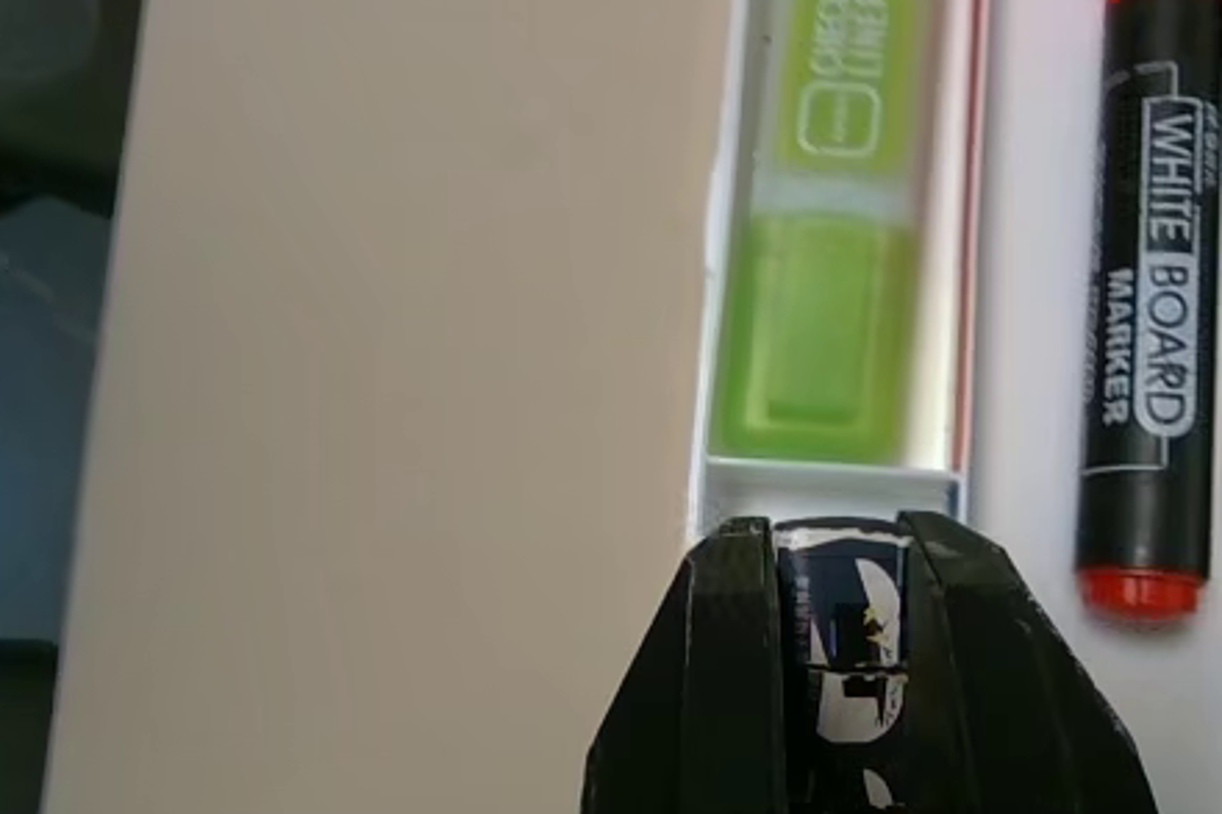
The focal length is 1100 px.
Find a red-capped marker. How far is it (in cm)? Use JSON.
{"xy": [1156, 262], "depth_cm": 15.0}
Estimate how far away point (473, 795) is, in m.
0.159
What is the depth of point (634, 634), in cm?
16.2
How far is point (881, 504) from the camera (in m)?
0.154
